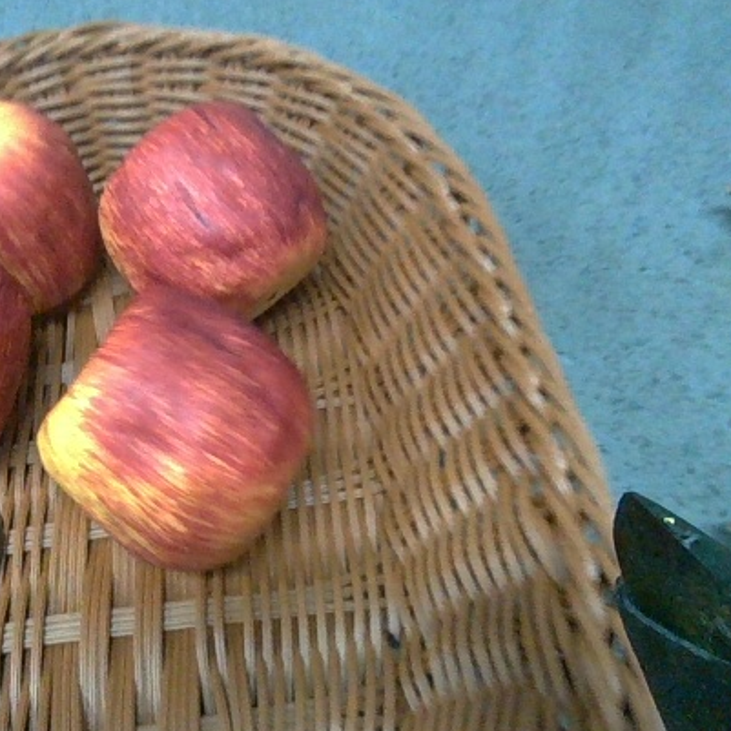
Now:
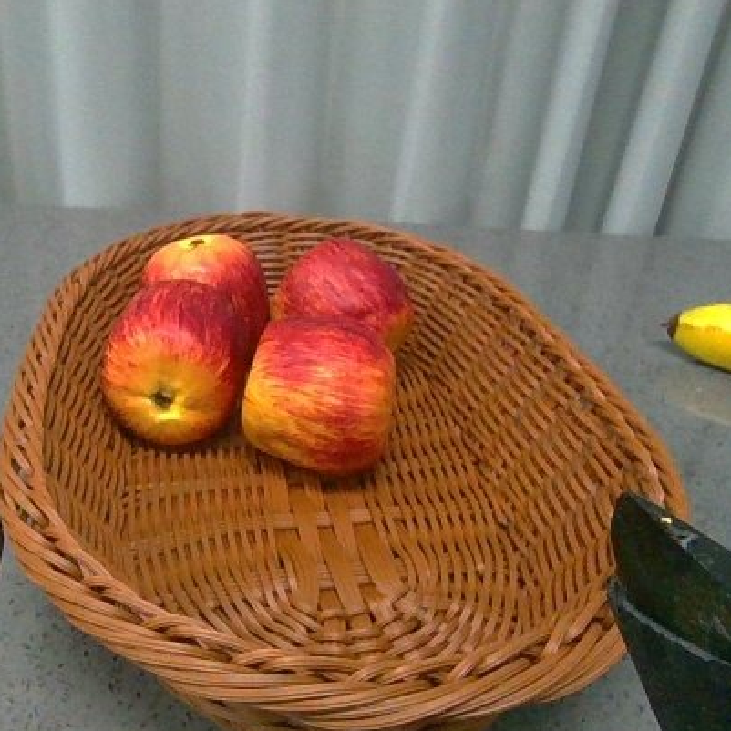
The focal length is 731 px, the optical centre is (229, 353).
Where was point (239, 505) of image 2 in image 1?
[4, 595]
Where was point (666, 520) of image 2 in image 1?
on the gripper
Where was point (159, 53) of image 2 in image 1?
out of view
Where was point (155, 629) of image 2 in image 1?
out of view
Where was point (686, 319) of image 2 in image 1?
out of view
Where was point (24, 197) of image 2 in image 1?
out of view
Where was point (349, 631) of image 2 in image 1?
out of view
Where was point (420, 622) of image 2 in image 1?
out of view
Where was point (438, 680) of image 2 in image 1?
out of view
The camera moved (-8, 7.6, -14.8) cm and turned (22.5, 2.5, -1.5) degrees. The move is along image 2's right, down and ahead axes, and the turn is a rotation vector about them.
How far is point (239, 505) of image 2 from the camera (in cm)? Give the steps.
Match in image 1: (4, 595)
Lens distortion: small
Without the rotation = (4, 595) rotated by (-22.5, -2.5, 1.5) degrees = (-107, 984)
Disparity in y = 984 - 505 = 479 px
Pixels from centre = 984 - 353 = 631 px
Depth = (focal length × move down - pixels from centre × move ahead) / disparity = (731 × 7.6 - 631 × (-14.8)) / 479 = (5555.6 - (-9338.8)) / 479 = 14894.4 / 479 = 31.1 cm
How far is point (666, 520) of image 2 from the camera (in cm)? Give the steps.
Match in image 1: it moves with the camera, so can't triangulate
Estimated depth ≈ 8.9 cm
